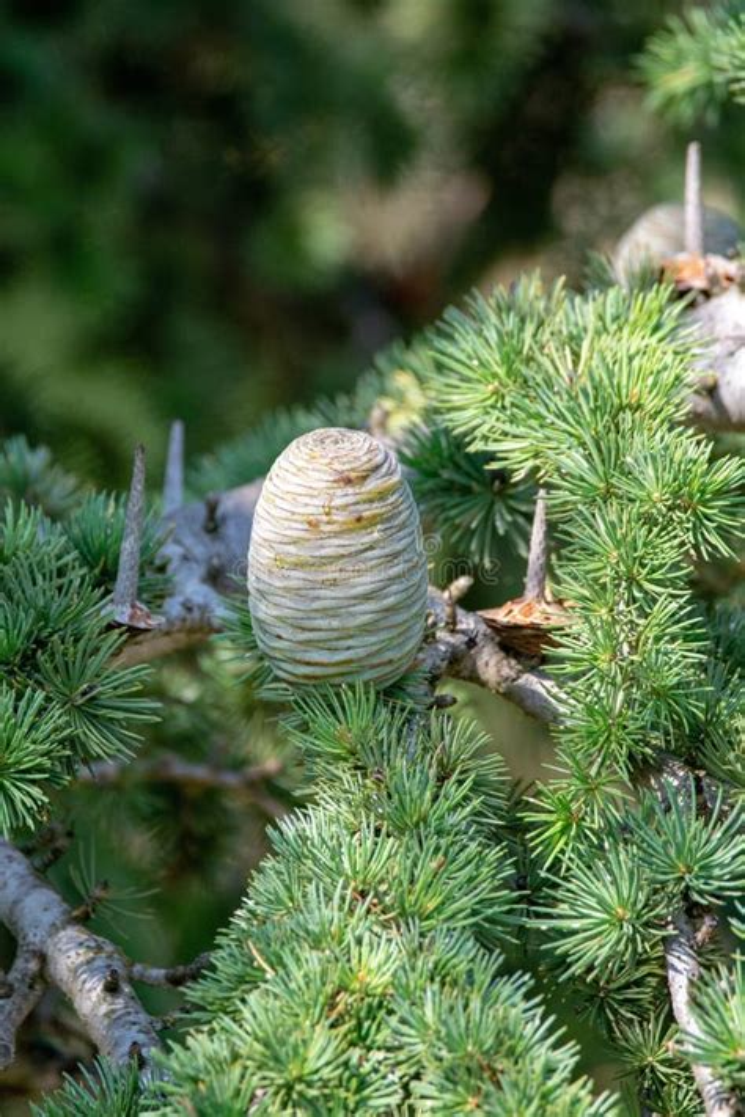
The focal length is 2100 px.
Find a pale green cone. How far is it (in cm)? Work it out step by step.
Position in the image: (337, 563)
Edge pixels: (333, 428), (340, 682)
Size in the image = sqrt((340 - 333)^2 + (682 - 428)^2) = 254 px
Physical size ≈ 8.1 cm
Distance = focal length * physical size / size in the image = 2100 * 8.1 / 254 = 67.0 cm
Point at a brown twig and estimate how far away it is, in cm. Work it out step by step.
Position in the image: (693, 201)
Edge pixels: (693, 142), (695, 255)
Size in the image = sqrt((695 - 693)^2 + (255 - 142)^2) = 113 px
Physical size ≈ 4.5 cm
Distance = focal length * physical size / size in the image = 2100 * 4.5 / 113 = 83.6 cm
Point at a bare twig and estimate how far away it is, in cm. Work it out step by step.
Position in the image: (131, 544)
Edge pixels: (121, 622), (142, 446)
Size in the image = sqrt((142 - 121)^2 + (622 - 446)^2) = 177 px
Physical size ≈ 5.9 cm
Distance = focal length * physical size / size in the image = 2100 * 5.9 / 177 = 70.0 cm
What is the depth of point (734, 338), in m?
0.79
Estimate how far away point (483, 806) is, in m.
0.67
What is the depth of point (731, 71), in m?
0.88
